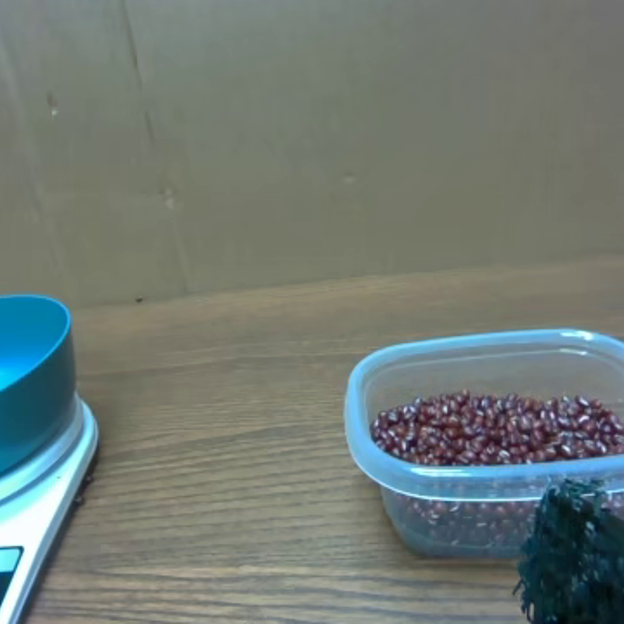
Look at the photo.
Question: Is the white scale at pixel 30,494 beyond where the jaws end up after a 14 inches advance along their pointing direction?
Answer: Nope.

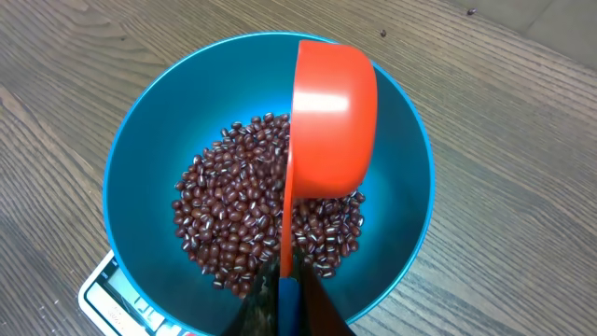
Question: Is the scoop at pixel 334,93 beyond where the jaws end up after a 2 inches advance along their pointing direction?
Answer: Nope.

